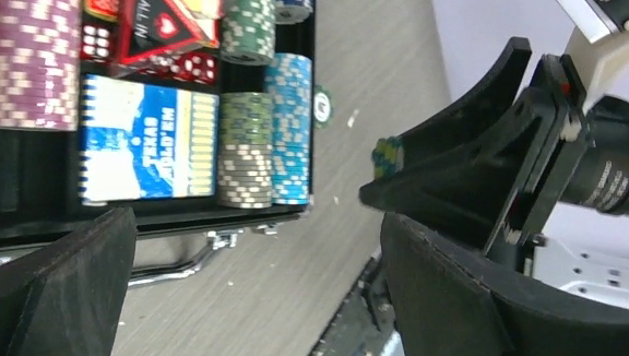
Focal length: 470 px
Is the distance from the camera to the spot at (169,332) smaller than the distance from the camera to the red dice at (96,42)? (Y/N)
N.
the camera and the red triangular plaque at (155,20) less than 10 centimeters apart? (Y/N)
N.
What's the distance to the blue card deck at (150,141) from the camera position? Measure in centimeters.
25.8 centimeters.
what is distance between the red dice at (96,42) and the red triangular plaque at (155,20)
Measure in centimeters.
3.6 centimeters.
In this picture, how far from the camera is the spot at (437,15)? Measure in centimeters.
69.8 centimeters.
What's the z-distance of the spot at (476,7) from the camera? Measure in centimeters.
68.0 centimeters.
